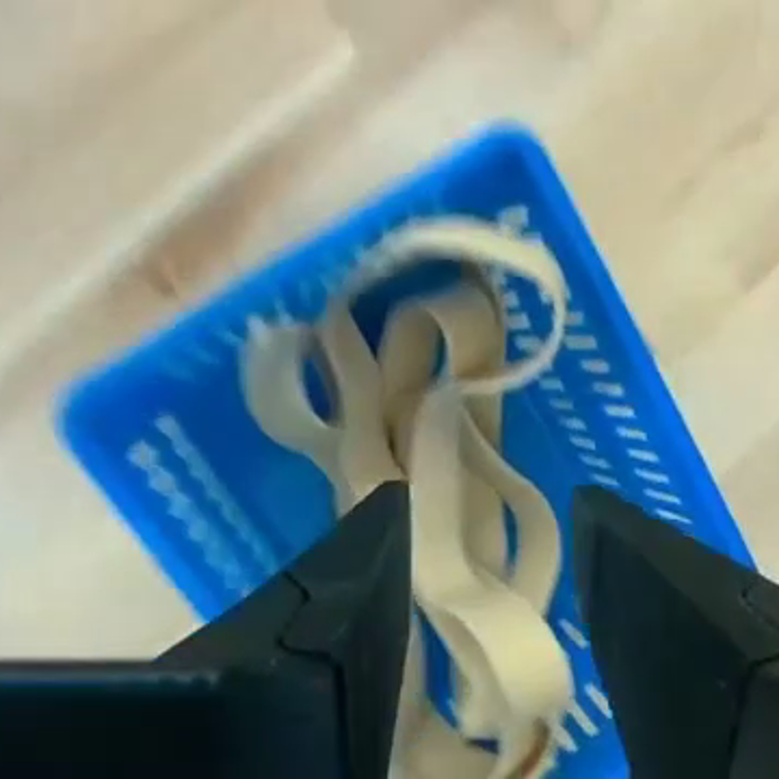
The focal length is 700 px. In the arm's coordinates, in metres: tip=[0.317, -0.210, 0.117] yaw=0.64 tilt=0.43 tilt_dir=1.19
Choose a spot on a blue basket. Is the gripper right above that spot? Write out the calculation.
Blue basket: pixel (223, 498)
Spot straight below the gripper: (356, 435)
Gap right in the picture ≈ -0.032 m
Gap up in the picture ≈ -0.018 m
Picture right, in the arm's axes = (cos(yaw), sin(yaw)) = (cos(0.64), sin(0.64)) = (0.802, 0.597)
Picture up, in the arm's axes = (-sin(yaw), cos(yaw)) = (-0.597, 0.802)
Move = gap right × picture right + gap up × picture up = -0.032 × (0.802, 0.597) + (-0.018) × (-0.597, 0.802) = (-0.015, -0.034) m
Target = tip + move = (0.317, -0.210) + (-0.015, -0.034) = (0.302, -0.244) m
Distance to move = √((-0.015)² + (-0.034)²) = 0.037 m
Lined up (within 0.02 m)? 0.037 ≥ 0.02, so no
